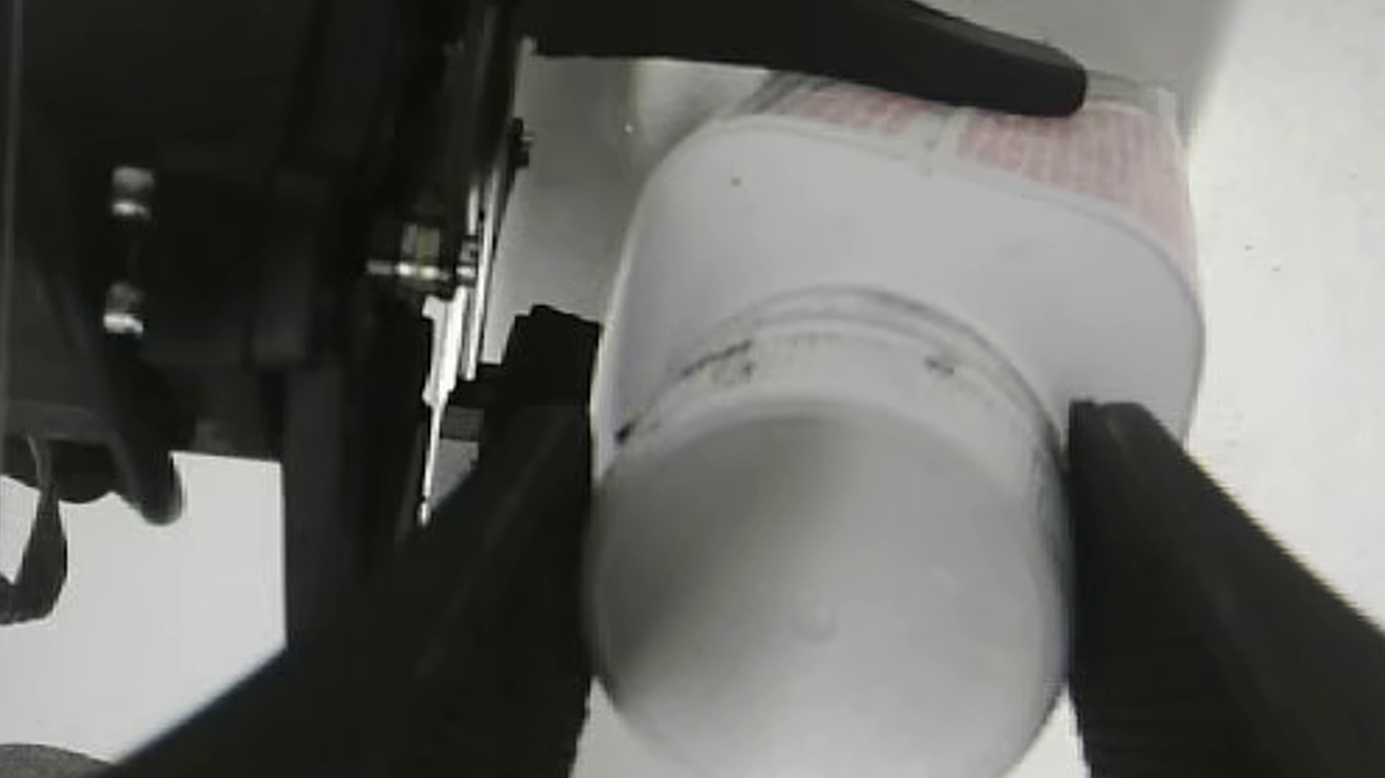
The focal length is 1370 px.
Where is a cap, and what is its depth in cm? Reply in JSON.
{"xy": [826, 622], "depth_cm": 10.6}
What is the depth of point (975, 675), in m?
0.105
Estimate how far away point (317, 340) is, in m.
0.142
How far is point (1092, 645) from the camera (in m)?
0.109
